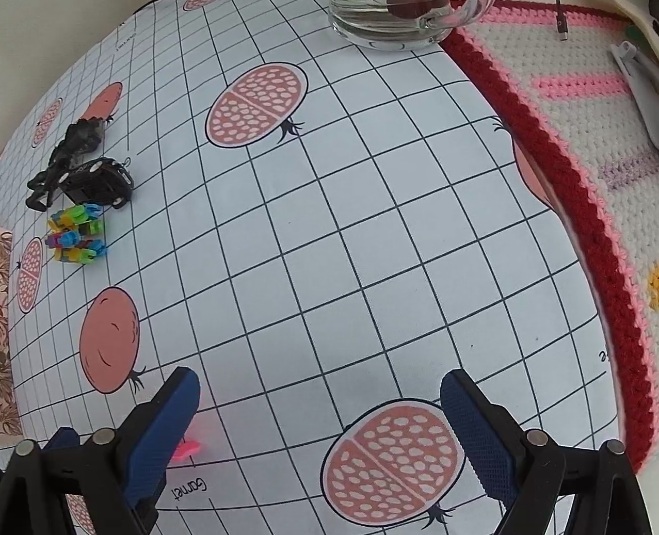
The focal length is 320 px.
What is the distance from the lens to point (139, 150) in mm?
226

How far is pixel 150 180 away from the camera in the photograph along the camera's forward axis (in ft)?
0.71

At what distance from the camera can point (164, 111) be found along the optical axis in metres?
0.23

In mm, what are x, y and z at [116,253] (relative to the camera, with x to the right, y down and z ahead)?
(-164, -10, 206)

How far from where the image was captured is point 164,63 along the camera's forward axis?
25.6 cm

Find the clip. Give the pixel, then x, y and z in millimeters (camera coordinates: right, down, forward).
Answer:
(188, 448), at (-87, 114, 162)

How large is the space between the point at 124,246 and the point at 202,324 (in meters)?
0.10

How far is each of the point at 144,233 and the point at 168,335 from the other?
7.9 cm

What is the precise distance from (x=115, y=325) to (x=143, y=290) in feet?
0.13

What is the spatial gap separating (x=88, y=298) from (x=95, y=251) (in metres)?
0.04

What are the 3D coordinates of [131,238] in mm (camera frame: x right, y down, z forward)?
(-148, -22, 205)

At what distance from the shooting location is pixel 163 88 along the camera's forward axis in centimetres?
24.3

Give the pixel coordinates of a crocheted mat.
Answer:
[621, 164]

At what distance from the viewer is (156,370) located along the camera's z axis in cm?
17.9

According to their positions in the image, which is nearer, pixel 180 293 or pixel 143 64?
pixel 180 293

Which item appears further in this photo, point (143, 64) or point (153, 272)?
point (143, 64)

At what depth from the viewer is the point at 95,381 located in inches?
7.29

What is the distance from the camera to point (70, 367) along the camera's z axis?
19.1 centimetres
